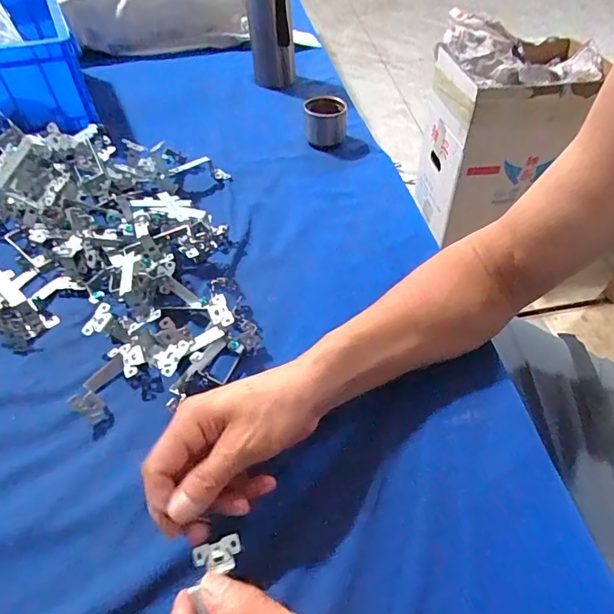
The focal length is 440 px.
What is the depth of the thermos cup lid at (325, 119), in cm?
66.8
